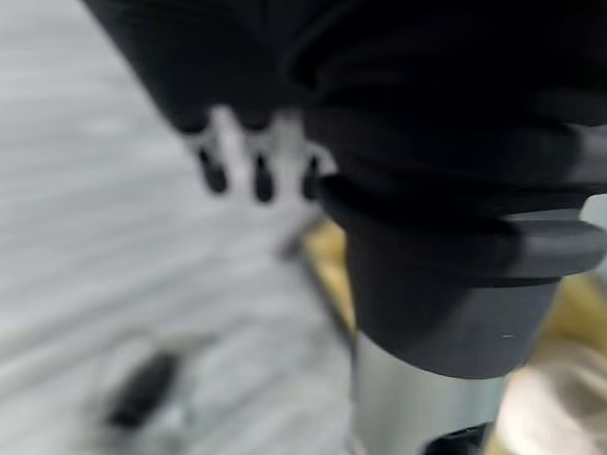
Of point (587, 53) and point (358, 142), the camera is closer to point (587, 53).
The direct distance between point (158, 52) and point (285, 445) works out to 94.0 cm.
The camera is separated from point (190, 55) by 8.4 cm.
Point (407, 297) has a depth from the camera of 8.2 cm.
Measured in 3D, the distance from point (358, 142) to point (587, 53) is 3.9 cm.
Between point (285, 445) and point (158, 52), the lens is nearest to point (158, 52).
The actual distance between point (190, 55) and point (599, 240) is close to 10.4 cm.
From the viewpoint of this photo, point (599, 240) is 7.0 cm away.
